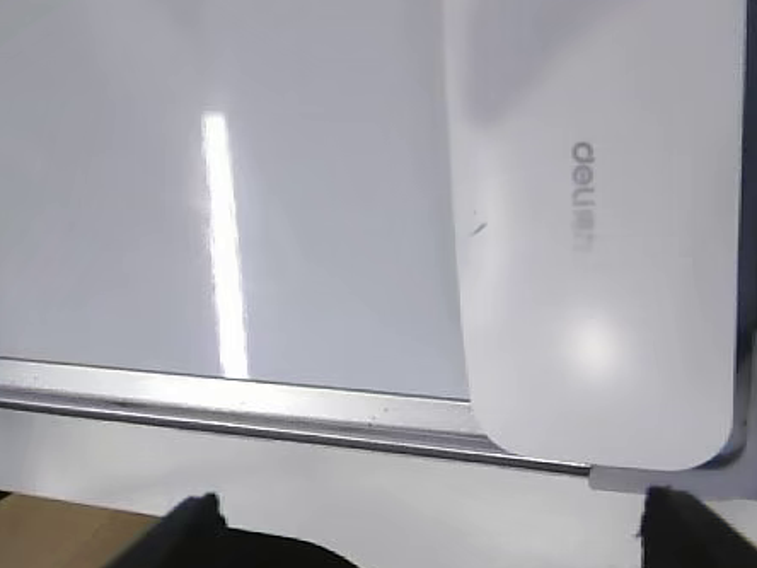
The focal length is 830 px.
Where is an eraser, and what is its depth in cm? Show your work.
Position in the image: (604, 215)
Edge pixels: (456, 231), (740, 231)
Size in the image = 740 − 456 = 284 px
Real size ≈ 6.2 cm
Depth = focal length × real size / size in the image = 830 × 6.2 / 284 = 18.1 cm
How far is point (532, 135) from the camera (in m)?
0.182
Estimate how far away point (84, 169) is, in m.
0.268
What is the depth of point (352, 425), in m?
0.257
